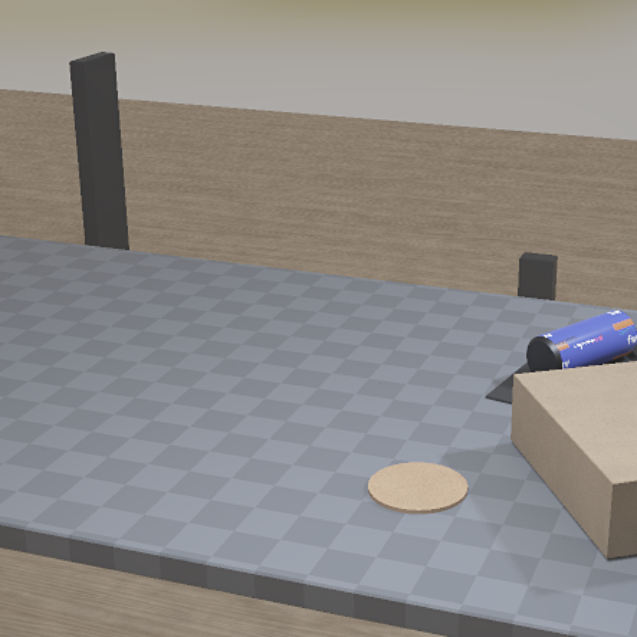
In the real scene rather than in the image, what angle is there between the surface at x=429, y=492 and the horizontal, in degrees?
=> ~0 degrees.
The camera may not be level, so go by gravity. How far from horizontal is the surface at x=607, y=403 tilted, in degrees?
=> ~0 degrees.
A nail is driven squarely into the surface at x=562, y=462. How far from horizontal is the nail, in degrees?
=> ~0 degrees.
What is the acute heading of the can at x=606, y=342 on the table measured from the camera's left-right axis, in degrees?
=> ~37 degrees.
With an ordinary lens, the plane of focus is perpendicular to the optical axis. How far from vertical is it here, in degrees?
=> ~21 degrees.
